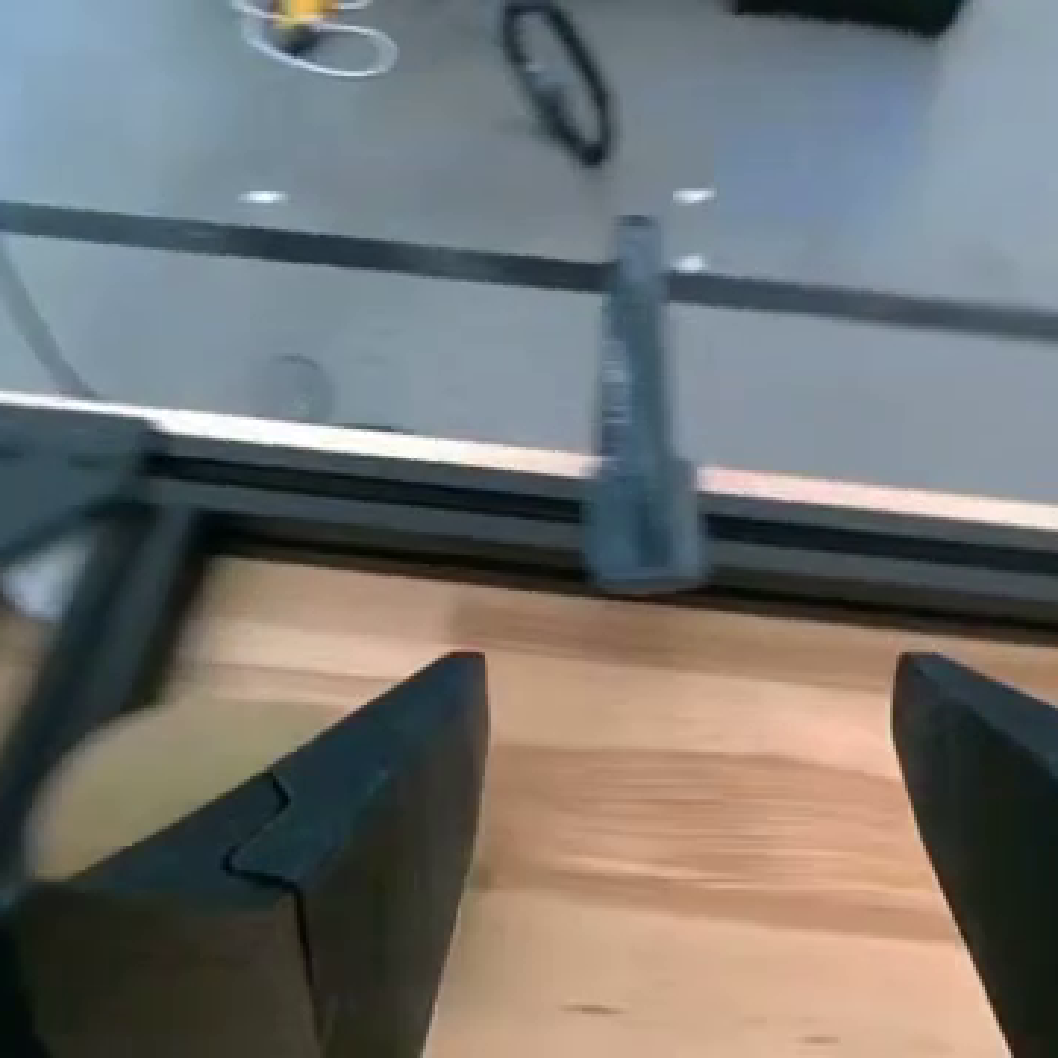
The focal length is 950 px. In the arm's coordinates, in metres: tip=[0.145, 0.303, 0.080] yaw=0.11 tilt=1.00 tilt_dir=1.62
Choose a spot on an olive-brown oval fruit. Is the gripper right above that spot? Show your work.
Olive-brown oval fruit: pixel (136, 771)
Going straight down, the gripper lands at: (623, 921)
Offset right in the picture ≈ -0.081 m
Offset up in the picture ≈ 0.010 m
Picture right, in the arm's axes = (cos(yaw), sin(yaw)) = (cos(0.11), sin(0.11)) = (0.994, 0.110)
Picture up, in the arm's axes = (-sin(yaw), cos(yaw)) = (-0.110, 0.994)
Move = offset right * picture right + offset up * picture up = -0.081 * (0.994, 0.110) + 0.010 * (-0.110, 0.994) = (-0.082, 0.001) m
Target = tip + move = (0.145, 0.303) + (-0.082, 0.001) = (0.063, 0.304) m
Length of the move = sqrt((-0.082)^2 + 0.001^2) = 0.082 m
Lined up (within 0.02 m)? 0.082 >= 0.02, so no
